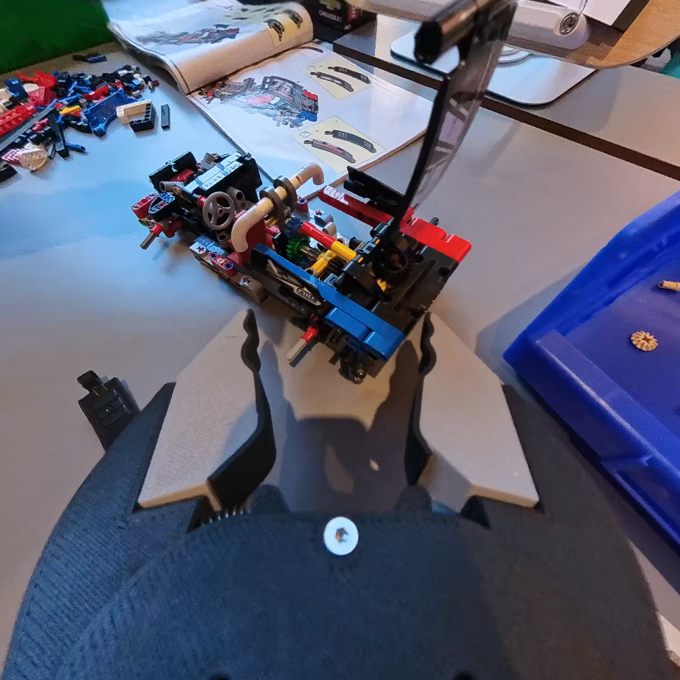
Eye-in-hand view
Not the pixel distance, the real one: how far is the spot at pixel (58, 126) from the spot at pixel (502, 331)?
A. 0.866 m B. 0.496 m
B
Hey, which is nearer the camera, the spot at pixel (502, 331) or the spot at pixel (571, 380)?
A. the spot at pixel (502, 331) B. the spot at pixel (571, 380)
B
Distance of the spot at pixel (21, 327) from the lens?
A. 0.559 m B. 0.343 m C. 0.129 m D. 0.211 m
D
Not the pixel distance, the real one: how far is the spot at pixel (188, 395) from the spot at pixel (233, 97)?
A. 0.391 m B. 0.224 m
A
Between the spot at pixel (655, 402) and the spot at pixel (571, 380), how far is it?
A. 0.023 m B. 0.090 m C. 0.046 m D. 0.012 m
B
